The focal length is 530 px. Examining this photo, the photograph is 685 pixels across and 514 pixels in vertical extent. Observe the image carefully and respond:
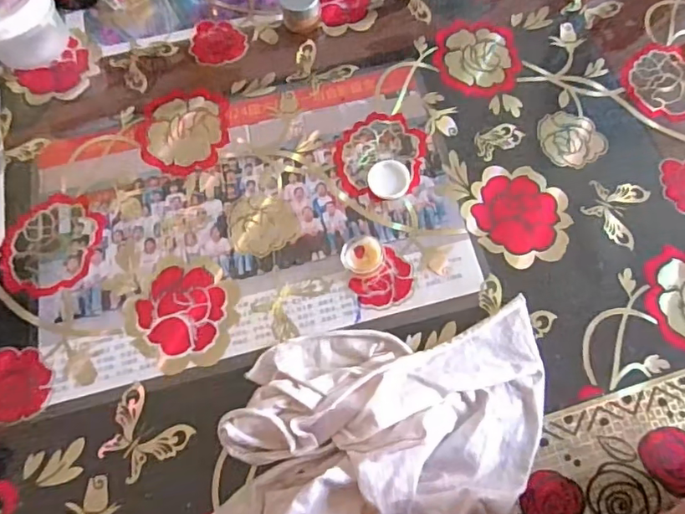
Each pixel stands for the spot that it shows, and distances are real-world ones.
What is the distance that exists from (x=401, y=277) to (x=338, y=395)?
0.09m

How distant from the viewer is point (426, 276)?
368 mm

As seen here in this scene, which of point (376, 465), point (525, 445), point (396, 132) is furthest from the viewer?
point (396, 132)

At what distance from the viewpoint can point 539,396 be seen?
32.9 centimetres

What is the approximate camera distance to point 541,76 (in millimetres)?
414

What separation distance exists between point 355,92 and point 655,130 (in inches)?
9.48

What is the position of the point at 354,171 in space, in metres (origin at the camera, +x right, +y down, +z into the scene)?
(0.010, -0.066, 0.402)

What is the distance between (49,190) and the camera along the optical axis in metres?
0.42

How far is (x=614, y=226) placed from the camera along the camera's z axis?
364 millimetres

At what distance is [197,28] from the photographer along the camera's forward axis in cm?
46.4

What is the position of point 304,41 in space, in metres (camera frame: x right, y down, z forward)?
(-0.032, -0.185, 0.449)

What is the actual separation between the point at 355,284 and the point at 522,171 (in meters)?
0.15

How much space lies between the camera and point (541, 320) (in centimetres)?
34.8

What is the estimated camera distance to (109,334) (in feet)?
1.23

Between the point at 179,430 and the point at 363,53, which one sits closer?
the point at 179,430

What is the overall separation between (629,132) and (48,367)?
1.470ft

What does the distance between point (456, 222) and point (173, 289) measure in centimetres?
20.5

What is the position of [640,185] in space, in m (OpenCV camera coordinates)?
(0.226, -0.054, 0.375)

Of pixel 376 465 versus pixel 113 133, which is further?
pixel 113 133

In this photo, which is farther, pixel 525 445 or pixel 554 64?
pixel 554 64

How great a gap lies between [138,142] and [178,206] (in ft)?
0.22

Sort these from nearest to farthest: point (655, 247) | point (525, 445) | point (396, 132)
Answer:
point (525, 445) → point (655, 247) → point (396, 132)

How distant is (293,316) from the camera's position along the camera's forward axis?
1.209ft
